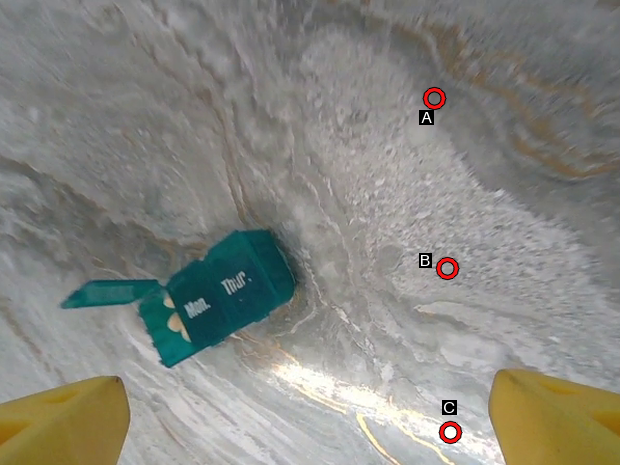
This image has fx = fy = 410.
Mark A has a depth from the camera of 16.2 cm.
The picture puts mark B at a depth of 16.6 cm.
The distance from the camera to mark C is 17.1 cm.
